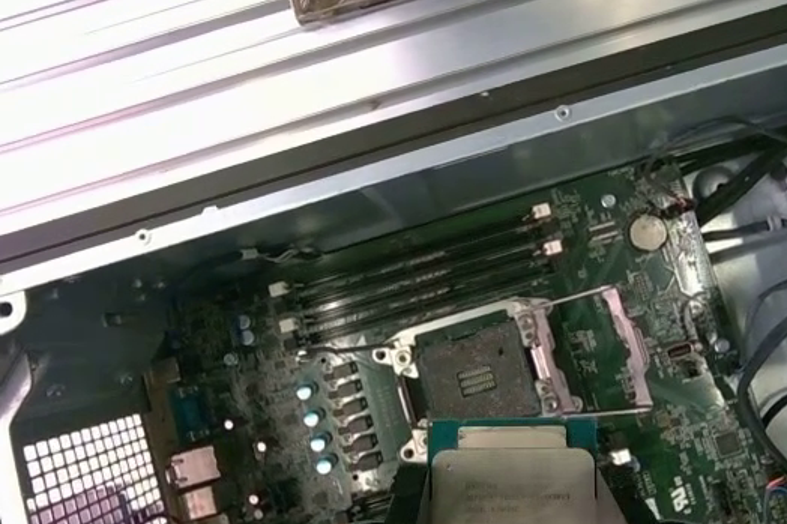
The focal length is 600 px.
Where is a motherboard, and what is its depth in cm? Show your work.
Location: (565, 301)
Endpoints: (170, 494), (735, 346)
Apparent size = sqrt((735 - 170)^2 + (494 - 346)^2) = 584 px
Actual size: about 30.6 cm
Depth = focal length * actual size / apparent size = 600 * 30.6 / 584 = 31.4 cm
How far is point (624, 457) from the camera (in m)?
0.306
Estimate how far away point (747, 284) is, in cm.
34.3
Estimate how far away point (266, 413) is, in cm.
32.9
